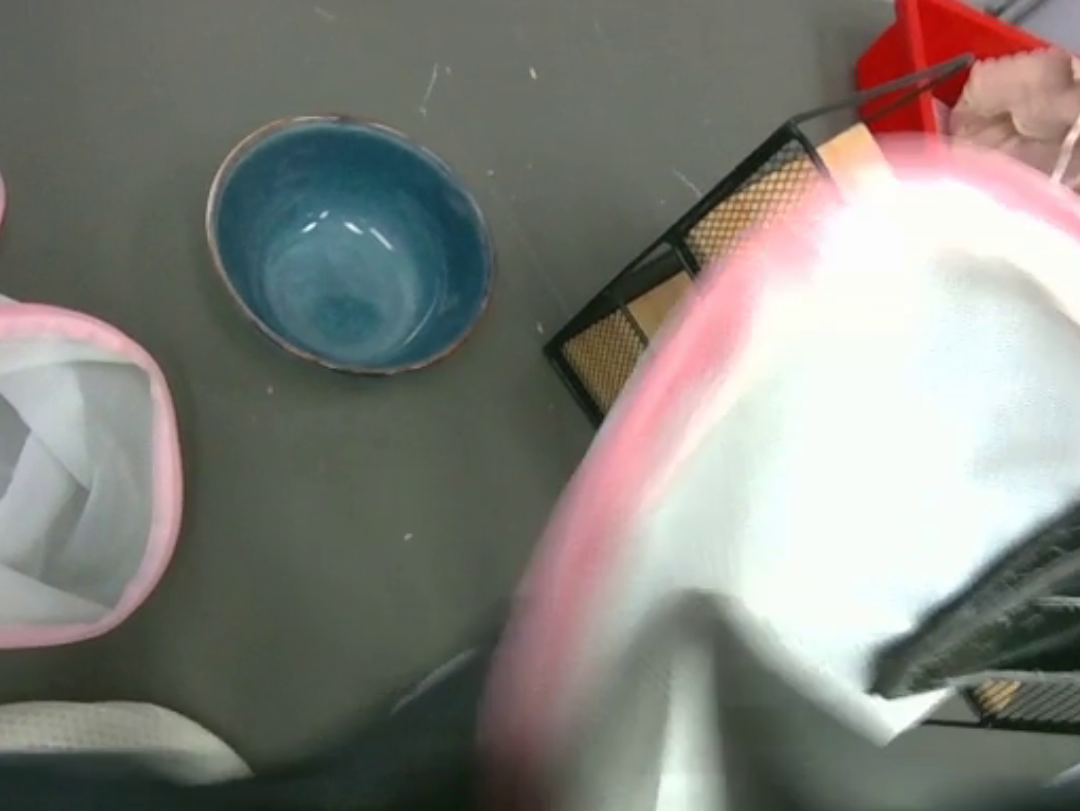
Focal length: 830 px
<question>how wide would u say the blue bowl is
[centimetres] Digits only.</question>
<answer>13.9</answer>
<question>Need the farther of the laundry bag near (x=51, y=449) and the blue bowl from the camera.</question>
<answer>blue bowl</answer>
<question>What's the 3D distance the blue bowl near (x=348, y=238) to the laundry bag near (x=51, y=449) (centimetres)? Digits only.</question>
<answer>19.4</answer>
